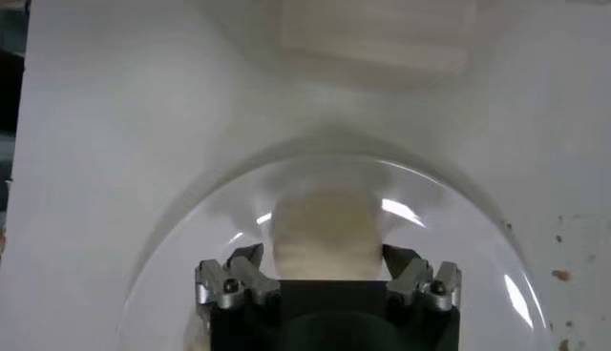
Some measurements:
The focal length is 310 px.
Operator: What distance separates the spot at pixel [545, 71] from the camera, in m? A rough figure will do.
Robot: It's roughly 0.27 metres from the lens.
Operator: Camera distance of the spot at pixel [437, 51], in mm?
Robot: 272 millimetres from the camera.
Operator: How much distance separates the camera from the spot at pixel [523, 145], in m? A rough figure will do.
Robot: Its depth is about 0.27 metres.
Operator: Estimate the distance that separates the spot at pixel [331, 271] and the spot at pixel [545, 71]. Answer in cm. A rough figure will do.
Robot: About 26 centimetres.
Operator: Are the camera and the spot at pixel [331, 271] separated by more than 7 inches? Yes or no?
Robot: Yes
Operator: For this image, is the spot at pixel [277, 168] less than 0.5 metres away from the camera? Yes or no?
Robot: Yes
